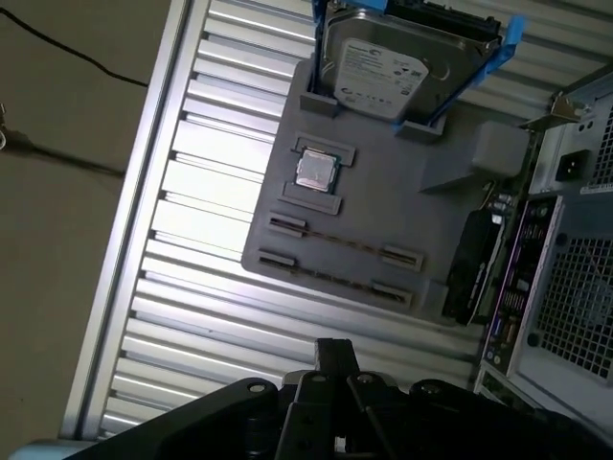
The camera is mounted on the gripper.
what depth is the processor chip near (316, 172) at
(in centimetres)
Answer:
Estimated at 34.4 centimetres.
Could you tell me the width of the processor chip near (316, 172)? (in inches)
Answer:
Just about 1.4 inches.
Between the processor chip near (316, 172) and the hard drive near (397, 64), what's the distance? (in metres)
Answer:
Looks like 0.121 metres.
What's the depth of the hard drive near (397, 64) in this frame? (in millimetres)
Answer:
Somewhere near 250 millimetres.
